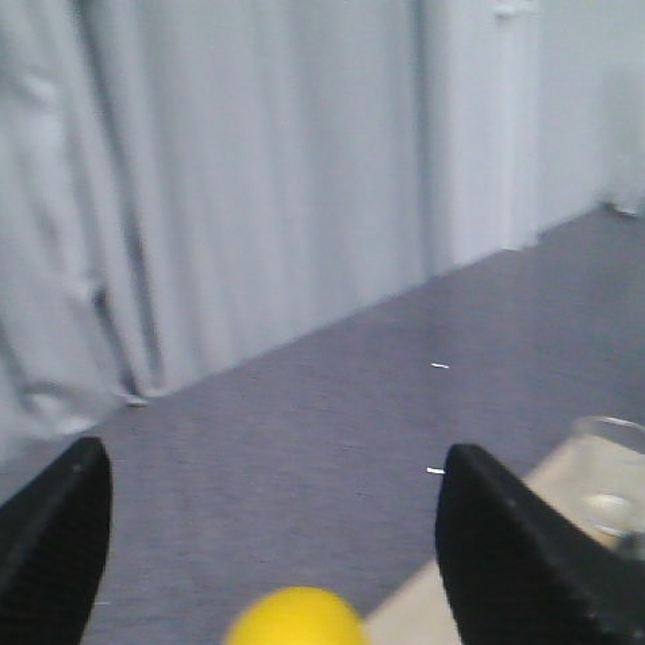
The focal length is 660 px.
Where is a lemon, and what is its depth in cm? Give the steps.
Position in the image: (295, 621)
Edge pixels: (240, 617), (359, 617)
Size in pixels = 359 - 240 = 119 px
Actual size ≈ 6.0 cm
Depth = focal length · actual size / size in pixels = 660 · 6.0 / 119 = 33.3 cm
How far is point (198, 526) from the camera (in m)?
0.494
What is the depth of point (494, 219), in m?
1.031
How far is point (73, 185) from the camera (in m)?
0.546
